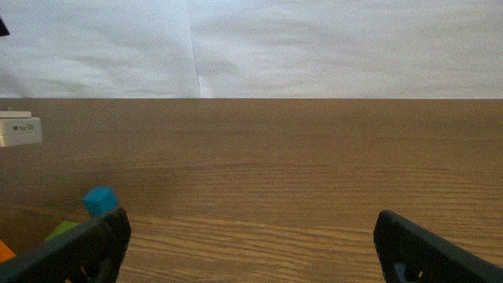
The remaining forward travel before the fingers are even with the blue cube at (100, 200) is 18 centimetres.
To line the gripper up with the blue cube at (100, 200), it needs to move 20 centimetres to the left.
